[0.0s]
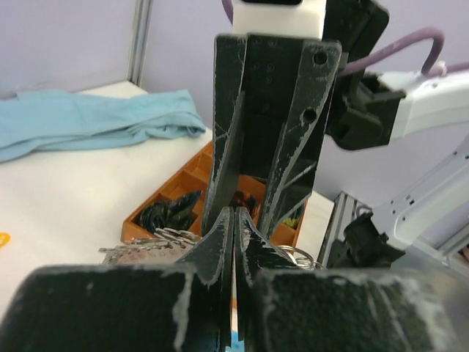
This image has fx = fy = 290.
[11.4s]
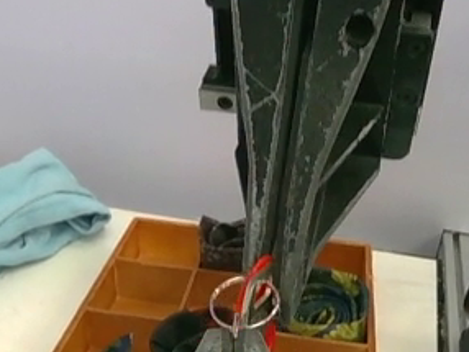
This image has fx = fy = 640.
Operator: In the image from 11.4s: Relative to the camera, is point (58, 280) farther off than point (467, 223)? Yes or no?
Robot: no
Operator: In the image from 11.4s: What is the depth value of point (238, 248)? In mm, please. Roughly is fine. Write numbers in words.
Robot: six hundred fifteen millimetres
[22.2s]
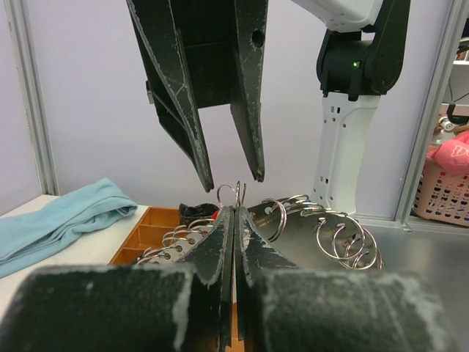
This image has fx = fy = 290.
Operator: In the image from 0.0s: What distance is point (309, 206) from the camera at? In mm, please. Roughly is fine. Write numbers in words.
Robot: seven hundred three millimetres
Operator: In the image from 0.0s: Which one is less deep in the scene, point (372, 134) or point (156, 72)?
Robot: point (372, 134)
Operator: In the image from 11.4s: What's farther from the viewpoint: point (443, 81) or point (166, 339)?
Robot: point (443, 81)
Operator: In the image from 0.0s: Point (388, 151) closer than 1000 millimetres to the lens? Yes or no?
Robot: yes
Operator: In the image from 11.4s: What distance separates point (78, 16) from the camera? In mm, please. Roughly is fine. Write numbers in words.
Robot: eight hundred six millimetres
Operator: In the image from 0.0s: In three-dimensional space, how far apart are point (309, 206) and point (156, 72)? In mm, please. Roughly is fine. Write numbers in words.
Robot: six hundred six millimetres
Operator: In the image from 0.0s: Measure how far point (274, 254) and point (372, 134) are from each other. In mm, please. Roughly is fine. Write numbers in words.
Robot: two hundred twenty-six millimetres
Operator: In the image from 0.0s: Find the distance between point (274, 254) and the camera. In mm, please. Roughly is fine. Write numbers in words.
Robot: eighty-six millimetres
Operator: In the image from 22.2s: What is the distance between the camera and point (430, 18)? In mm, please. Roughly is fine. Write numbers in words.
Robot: six hundred twenty-three millimetres
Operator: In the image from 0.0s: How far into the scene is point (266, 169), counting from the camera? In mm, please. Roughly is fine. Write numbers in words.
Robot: two hundred eleven millimetres
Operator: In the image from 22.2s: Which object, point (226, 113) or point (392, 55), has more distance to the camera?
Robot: point (226, 113)
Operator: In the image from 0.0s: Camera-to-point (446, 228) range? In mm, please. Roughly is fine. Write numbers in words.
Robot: seven hundred twenty-four millimetres
